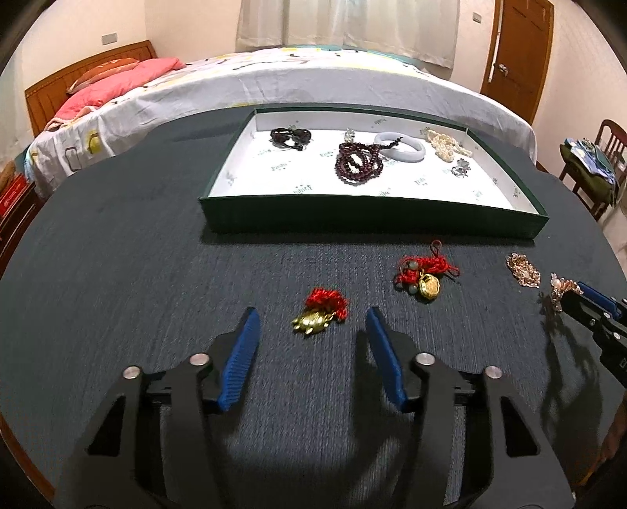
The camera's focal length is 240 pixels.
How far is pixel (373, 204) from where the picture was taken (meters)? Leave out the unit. 0.155
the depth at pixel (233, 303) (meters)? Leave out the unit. 0.141
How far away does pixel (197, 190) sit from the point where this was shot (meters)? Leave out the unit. 0.216
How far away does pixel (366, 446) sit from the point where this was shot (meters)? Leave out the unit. 0.090
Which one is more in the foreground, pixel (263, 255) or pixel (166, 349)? pixel (166, 349)
